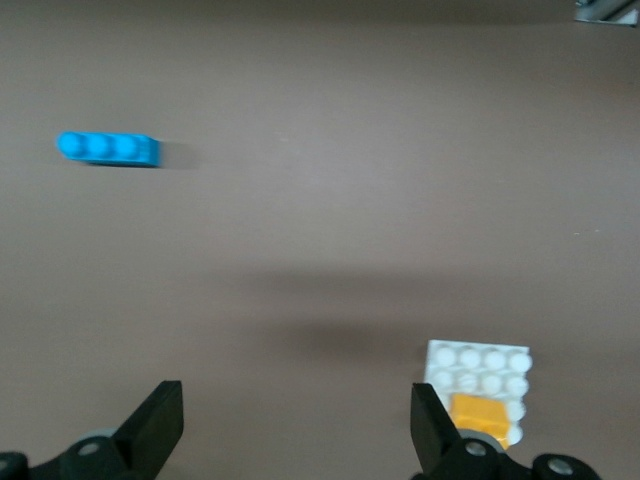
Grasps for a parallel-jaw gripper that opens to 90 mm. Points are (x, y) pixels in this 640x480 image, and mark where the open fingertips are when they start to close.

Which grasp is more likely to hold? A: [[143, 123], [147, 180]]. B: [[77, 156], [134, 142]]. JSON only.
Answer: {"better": "A", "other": "finger_hits_object"}

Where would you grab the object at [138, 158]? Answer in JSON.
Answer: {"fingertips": [[114, 171], [115, 128]]}

